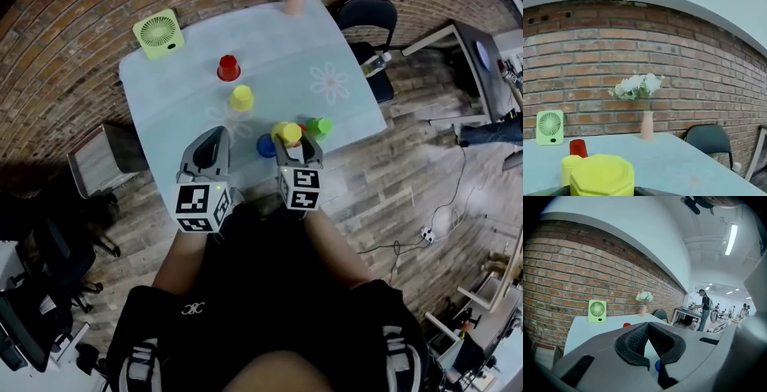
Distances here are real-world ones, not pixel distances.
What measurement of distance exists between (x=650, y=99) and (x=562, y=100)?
438 millimetres

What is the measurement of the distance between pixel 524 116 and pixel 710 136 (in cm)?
106.1

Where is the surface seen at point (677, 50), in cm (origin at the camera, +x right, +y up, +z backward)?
(18.3, 25.9, -71.1)

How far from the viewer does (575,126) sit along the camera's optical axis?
507mm

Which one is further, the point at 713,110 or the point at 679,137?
the point at 713,110

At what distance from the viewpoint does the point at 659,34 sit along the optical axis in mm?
669

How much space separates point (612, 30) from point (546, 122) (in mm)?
539

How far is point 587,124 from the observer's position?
0.531 m

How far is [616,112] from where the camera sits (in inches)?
23.08

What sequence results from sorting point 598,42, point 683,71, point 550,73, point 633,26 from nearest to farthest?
point 550,73, point 598,42, point 633,26, point 683,71

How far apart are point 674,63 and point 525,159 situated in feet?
2.690

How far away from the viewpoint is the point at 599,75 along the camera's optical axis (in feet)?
1.822

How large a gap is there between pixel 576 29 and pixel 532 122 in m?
0.504

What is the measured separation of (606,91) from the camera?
1.855ft

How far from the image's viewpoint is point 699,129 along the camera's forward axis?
738 mm

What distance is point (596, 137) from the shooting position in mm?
524

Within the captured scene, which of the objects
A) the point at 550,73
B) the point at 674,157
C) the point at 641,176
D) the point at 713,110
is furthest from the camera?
the point at 713,110

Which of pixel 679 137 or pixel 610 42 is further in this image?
pixel 679 137

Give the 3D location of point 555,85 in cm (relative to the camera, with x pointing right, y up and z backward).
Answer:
(-40.1, 8.1, -47.1)

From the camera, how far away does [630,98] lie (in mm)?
513

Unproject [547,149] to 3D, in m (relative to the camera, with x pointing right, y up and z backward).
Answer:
(-0.378, -0.191, -0.350)

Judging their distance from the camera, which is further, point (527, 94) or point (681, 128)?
point (681, 128)

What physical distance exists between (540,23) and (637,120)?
697 mm
